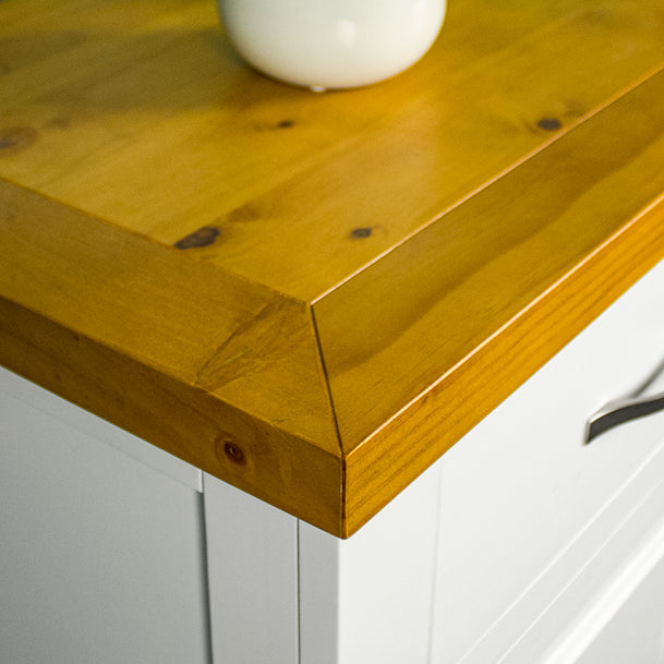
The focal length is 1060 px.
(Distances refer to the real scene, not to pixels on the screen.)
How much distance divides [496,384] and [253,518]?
111 mm

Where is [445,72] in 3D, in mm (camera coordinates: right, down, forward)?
(68, -155, 634)

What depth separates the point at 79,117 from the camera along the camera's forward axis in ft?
1.89

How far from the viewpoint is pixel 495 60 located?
65 cm

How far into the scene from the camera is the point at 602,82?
62 cm

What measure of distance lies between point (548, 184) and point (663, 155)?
2.8 inches

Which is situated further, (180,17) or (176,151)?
(180,17)

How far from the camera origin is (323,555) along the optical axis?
1.31 feet

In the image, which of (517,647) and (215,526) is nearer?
(215,526)

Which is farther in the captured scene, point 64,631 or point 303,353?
point 64,631

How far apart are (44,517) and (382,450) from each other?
24 cm

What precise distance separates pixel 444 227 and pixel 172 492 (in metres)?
0.17

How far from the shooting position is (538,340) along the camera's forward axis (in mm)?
451

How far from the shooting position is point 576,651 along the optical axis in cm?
68

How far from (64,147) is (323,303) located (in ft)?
0.64

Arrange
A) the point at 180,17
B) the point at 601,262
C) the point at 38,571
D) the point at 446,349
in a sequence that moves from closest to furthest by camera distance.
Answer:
1. the point at 446,349
2. the point at 601,262
3. the point at 38,571
4. the point at 180,17

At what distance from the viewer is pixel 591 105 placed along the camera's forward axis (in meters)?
0.59

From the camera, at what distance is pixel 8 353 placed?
46 centimetres

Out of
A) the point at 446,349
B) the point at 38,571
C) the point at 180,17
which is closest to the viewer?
the point at 446,349

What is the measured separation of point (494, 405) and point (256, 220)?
0.46ft

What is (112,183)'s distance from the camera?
51 cm

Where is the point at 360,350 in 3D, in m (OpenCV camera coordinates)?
(0.01, 0.01, 0.41)

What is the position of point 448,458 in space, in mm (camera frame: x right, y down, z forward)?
(48, 52, 442)
